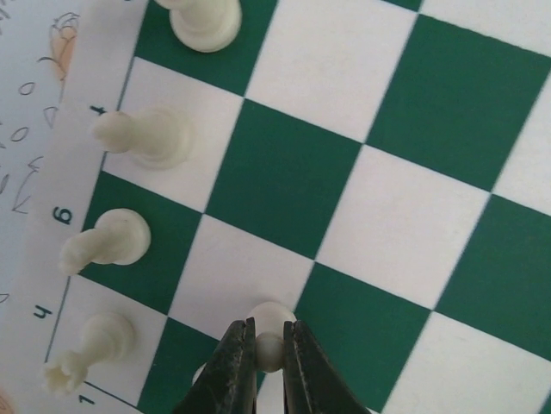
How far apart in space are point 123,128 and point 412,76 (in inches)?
3.02

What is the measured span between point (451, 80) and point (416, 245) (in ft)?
0.151

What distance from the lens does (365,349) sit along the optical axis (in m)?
0.114

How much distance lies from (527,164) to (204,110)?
0.091 metres

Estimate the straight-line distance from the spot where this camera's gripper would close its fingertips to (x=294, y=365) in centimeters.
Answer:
2.7

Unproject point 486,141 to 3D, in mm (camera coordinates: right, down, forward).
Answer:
(57, -18, 102)

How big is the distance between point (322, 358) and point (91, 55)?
0.110 meters

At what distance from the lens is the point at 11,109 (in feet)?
0.400

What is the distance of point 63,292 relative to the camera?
0.416 feet

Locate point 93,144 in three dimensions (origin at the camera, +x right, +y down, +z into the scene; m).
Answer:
(-0.059, -0.020, 0.118)

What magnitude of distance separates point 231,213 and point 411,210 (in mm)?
53

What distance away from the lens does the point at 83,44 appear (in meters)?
0.114

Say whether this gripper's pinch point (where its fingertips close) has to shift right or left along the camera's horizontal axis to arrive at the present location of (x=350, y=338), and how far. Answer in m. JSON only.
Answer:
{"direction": "right", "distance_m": 0.025}

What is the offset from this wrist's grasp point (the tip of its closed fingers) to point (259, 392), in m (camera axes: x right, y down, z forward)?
(-0.004, 0.026, 0.026)

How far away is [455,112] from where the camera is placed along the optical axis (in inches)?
4.03

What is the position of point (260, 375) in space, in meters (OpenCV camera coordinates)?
(-0.005, 0.055, 0.121)

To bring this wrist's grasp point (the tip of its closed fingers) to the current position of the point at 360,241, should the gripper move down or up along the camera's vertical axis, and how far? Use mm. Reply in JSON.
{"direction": "up", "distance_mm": 24}

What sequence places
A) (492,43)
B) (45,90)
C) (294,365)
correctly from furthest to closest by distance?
1. (45,90)
2. (492,43)
3. (294,365)

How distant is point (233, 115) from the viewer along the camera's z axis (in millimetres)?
111

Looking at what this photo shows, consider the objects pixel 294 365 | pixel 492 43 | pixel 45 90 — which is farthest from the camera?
pixel 45 90

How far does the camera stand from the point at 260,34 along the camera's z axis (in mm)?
107

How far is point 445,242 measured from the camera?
107mm

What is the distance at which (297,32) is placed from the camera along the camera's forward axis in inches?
4.14

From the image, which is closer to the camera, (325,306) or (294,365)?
(294,365)

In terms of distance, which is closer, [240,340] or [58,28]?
[240,340]

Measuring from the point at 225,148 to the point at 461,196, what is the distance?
69 mm
